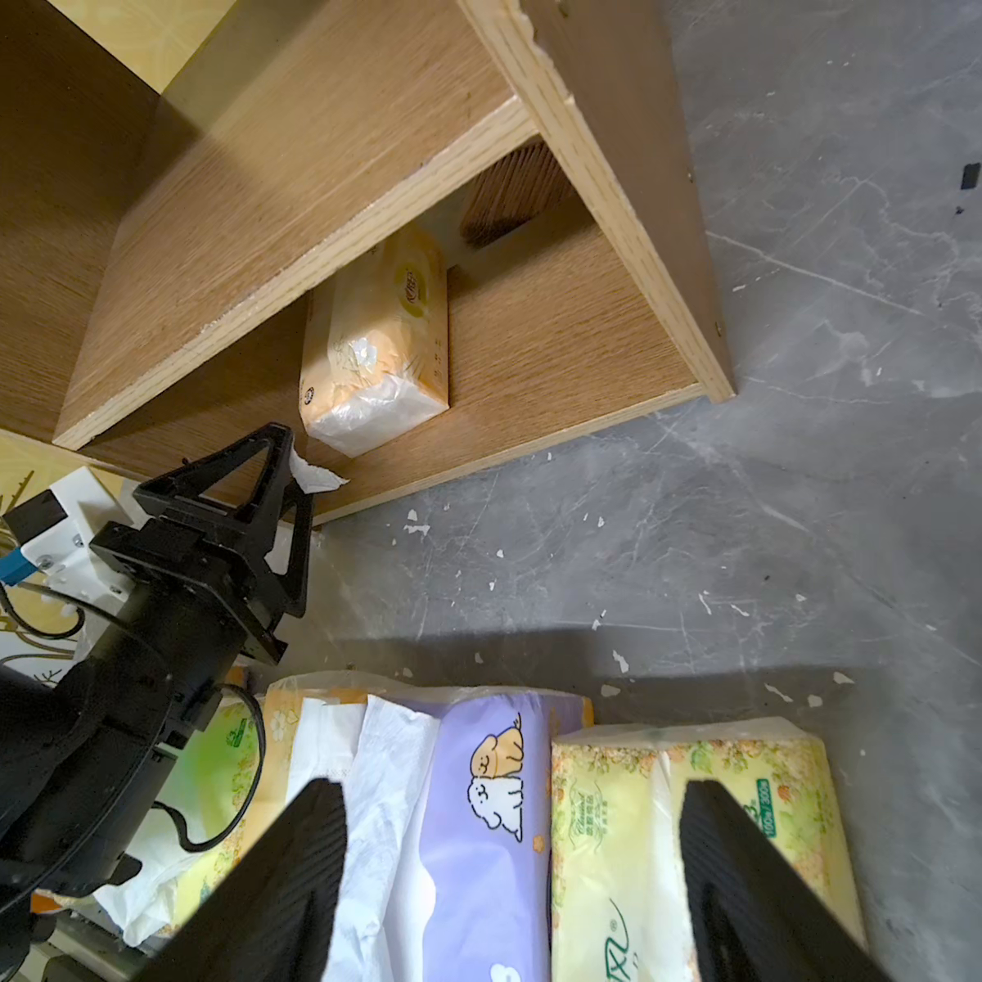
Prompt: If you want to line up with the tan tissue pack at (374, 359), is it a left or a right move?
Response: left

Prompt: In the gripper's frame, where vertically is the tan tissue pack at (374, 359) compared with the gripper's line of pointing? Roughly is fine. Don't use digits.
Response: one centimetre up

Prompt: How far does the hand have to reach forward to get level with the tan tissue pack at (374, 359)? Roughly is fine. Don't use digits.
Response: twenty-six centimetres

